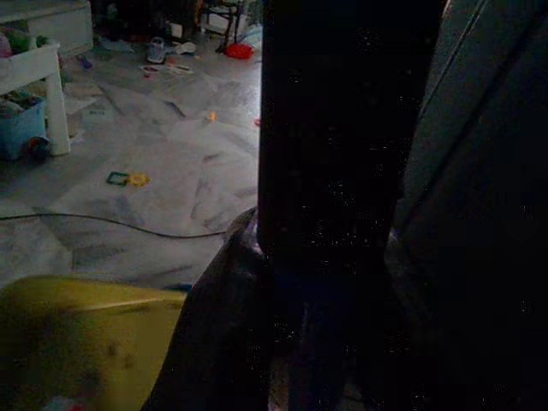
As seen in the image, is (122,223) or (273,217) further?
(122,223)

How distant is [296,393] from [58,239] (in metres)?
1.094

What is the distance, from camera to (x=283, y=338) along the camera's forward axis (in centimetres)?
7.1

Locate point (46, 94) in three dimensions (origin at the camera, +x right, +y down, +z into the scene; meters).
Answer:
(-0.735, -0.347, 1.134)

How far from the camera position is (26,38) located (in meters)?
1.012

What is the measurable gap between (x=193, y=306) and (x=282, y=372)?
31 millimetres

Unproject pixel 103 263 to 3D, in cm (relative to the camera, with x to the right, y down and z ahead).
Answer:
(-46.6, 17.2, 95.9)

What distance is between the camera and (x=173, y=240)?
1.086m

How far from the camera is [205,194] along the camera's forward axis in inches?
51.11

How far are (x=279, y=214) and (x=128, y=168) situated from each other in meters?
1.367

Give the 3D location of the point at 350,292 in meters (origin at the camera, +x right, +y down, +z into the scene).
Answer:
(0.015, 0.017, 0.065)

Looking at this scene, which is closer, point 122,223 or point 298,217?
point 298,217

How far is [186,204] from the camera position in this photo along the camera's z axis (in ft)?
4.034

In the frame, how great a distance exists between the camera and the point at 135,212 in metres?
1.140

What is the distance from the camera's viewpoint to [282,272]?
66 mm

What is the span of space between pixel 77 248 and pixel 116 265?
122 mm

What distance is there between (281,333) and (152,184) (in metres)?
1.278

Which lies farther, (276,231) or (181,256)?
(181,256)

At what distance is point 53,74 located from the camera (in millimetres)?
1116

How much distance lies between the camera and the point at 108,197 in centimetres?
116.2
